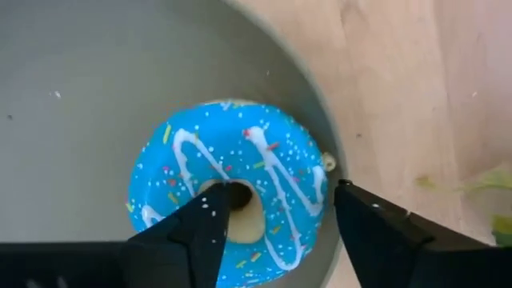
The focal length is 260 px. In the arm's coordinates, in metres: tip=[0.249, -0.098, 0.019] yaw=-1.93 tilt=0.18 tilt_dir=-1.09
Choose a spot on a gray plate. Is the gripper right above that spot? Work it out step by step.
Gray plate: at (110, 62)
Spot straight below the gripper: (282, 189)
Error right in the picture: about -0.073 m
Error up in the picture: about 0.052 m
Picture right, in the arm's axes = (cos(yaw), sin(yaw)) = (cos(-1.93), sin(-1.93)) = (-0.352, -0.936)
Picture up, in the arm's axes = (-sin(yaw), cos(yaw)) = (0.936, -0.352)
Move = error right * picture right + error up * picture up = -0.073 * (-0.352, -0.936) + 0.052 * (0.936, -0.352) = (0.074, 0.050) m
Goal = tip + move = (0.249, -0.098) + (0.074, 0.050) = (0.323, -0.048) m
Length of the move = sqrt(0.074^2 + 0.050^2) = 0.089 m
Lined up (within 0.02 m)? 0.089 >= 0.02, so no
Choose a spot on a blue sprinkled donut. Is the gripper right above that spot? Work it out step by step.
Blue sprinkled donut: at (228, 140)
Spot straight below the gripper: (282, 189)
Error right in the picture: about -0.022 m
Error up in the picture: about 0.022 m
Picture right, in the arm's axes = (cos(yaw), sin(yaw)) = (cos(-1.93), sin(-1.93)) = (-0.352, -0.936)
Picture up, in the arm's axes = (-sin(yaw), cos(yaw)) = (0.936, -0.352)
Move = error right * picture right + error up * picture up = -0.022 * (-0.352, -0.936) + 0.022 * (0.936, -0.352) = (0.028, 0.013) m
Goal = tip + move = (0.249, -0.098) + (0.028, 0.013) = (0.277, -0.085) m
Length of the move = sqrt(0.028^2 + 0.013^2) = 0.031 m
Lined up (within 0.02 m)? 0.031 >= 0.02, so no
